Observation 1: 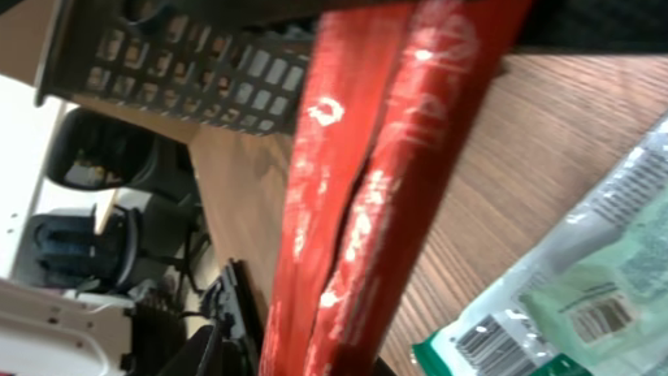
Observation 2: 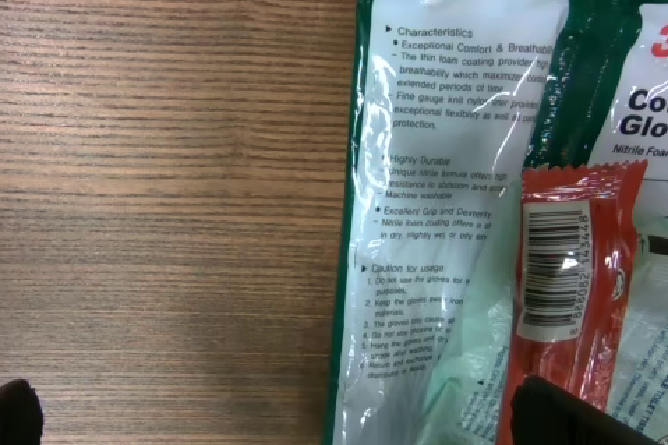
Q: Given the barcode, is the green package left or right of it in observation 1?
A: right
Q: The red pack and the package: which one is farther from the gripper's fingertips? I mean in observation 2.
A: package
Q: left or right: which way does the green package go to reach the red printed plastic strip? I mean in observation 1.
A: left
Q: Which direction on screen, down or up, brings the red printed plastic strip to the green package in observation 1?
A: down
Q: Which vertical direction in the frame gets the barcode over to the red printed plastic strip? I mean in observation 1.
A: up
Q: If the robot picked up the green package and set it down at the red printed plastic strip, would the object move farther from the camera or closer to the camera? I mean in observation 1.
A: closer
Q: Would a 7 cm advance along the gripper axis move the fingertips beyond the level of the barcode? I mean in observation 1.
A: no
